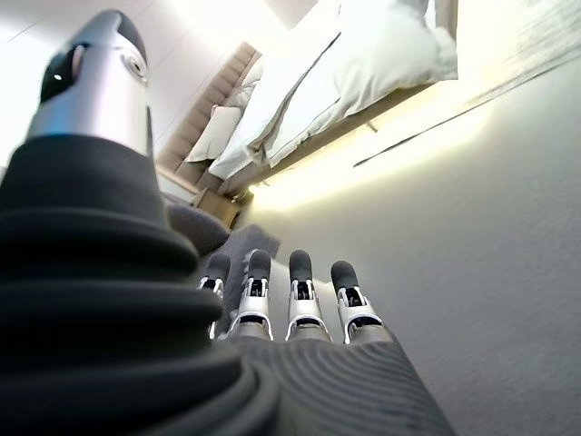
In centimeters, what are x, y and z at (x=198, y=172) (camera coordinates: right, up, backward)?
(-65.6, 48.1, -260.1)

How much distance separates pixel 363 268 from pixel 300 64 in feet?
3.676

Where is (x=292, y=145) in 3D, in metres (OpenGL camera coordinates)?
(0.151, 0.433, -1.527)

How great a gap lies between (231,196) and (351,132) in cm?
131.4

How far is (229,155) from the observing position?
218.6cm

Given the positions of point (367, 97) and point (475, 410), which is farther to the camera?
point (367, 97)

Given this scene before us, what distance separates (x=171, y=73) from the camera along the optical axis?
8.510ft

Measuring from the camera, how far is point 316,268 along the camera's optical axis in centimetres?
117.2

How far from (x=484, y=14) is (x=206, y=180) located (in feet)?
7.131

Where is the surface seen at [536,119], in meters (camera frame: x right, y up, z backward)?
(0.774, 0.295, -0.747)

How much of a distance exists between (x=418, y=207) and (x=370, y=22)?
78.2 centimetres

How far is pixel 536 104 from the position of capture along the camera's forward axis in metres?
0.768

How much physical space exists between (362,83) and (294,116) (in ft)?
1.422

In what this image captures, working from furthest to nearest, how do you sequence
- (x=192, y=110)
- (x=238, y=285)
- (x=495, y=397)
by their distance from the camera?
(x=192, y=110) → (x=238, y=285) → (x=495, y=397)

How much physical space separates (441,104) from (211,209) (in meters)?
1.715

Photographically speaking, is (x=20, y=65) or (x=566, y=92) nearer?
(x=566, y=92)

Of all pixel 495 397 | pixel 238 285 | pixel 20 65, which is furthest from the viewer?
pixel 20 65

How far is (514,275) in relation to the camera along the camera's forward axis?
61.1cm

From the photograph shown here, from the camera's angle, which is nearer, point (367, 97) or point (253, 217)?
point (367, 97)

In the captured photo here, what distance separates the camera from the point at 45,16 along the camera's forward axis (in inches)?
76.02

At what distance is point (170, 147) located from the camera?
2.496 metres

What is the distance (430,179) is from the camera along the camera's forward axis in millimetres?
938

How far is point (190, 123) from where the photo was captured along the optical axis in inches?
103.84
